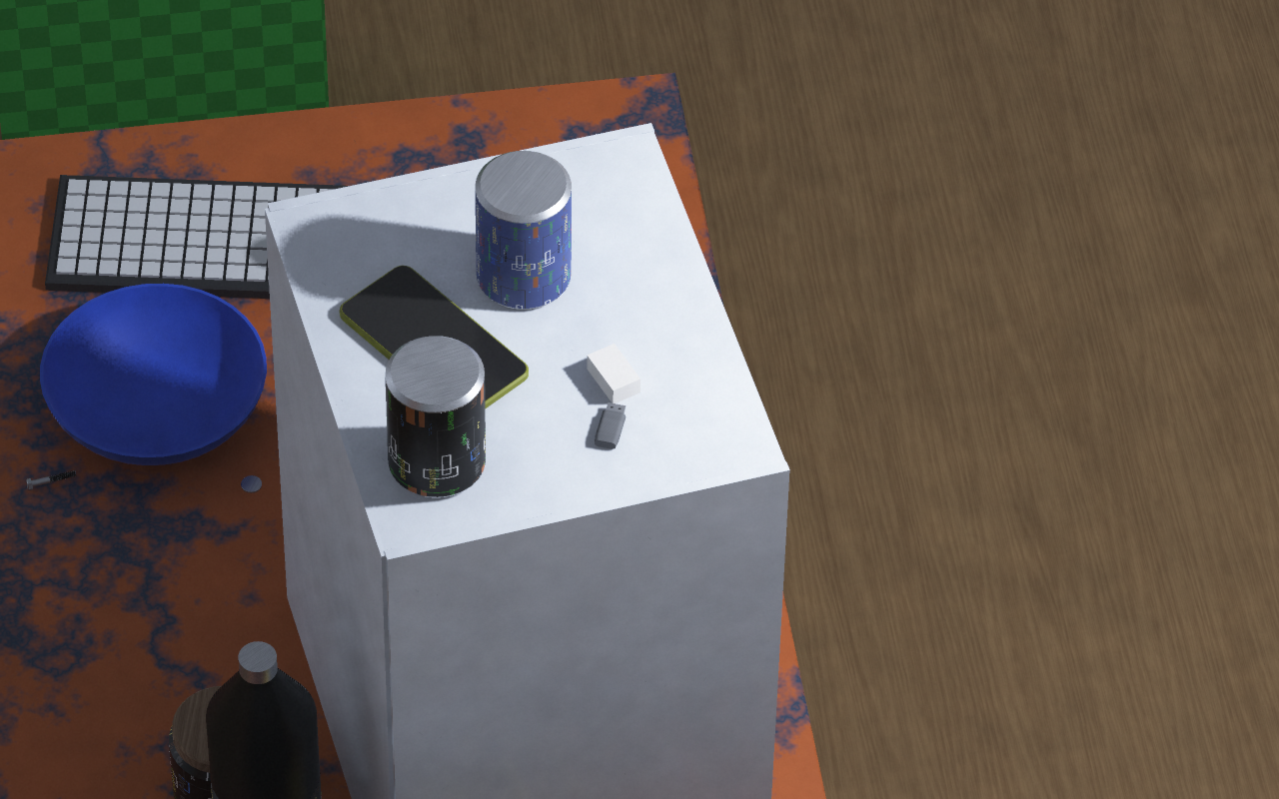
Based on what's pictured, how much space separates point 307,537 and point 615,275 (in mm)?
393

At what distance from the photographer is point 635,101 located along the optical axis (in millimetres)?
5141

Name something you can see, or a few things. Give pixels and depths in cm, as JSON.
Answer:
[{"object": "bowl", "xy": [153, 374], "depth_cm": 491.9}, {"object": "block", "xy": [614, 374], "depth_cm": 425.4}]

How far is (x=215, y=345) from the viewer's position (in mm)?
4921

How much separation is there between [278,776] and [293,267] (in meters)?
0.405

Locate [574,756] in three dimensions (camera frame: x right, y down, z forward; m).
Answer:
(-0.052, 0.284, 4.423)

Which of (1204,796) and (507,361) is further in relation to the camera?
(1204,796)

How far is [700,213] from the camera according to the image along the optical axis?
5.054m

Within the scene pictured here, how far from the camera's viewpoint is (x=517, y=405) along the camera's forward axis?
4.255 meters

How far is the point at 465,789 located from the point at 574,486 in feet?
1.093

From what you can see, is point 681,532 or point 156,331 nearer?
point 681,532

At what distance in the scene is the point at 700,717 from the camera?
4.433m

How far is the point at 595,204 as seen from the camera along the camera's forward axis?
172.70 inches

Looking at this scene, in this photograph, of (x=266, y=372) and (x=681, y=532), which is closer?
(x=681, y=532)

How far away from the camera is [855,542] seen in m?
5.784

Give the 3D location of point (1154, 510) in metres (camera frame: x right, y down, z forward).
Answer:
(0.539, 0.117, 5.816)

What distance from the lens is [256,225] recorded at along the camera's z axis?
16.453 ft

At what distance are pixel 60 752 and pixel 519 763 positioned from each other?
0.465 meters
